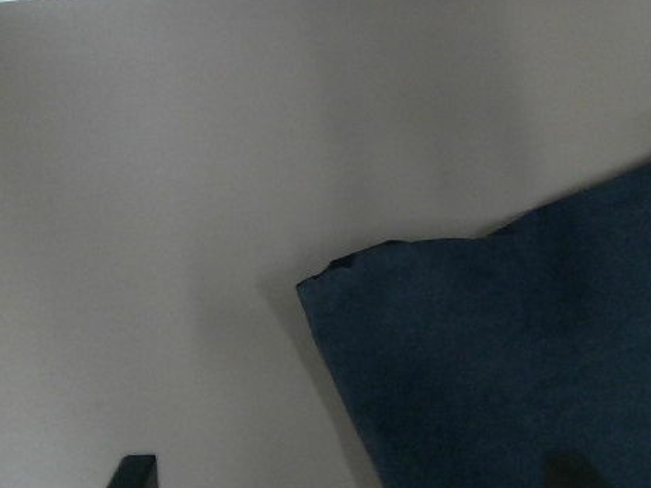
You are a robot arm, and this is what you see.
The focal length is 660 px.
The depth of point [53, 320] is 26.6 centimetres.
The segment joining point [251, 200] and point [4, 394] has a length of 12.7 centimetres.
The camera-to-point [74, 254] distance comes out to 27.2 centimetres.
